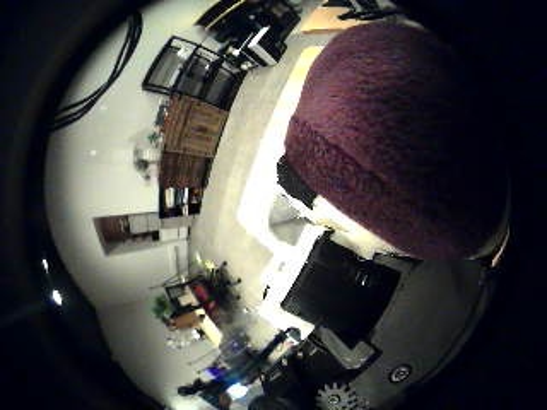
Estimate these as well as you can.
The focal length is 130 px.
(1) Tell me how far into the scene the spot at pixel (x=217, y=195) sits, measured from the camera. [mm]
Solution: 1944 millimeters
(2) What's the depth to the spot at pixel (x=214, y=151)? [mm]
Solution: 1876 millimeters
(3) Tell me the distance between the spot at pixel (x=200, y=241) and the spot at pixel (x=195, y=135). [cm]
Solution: 208.1 centimeters
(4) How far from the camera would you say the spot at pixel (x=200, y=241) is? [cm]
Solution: 248.7 centimeters
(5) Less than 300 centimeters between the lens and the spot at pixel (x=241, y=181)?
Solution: yes
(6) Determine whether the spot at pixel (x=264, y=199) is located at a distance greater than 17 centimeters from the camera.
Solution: yes
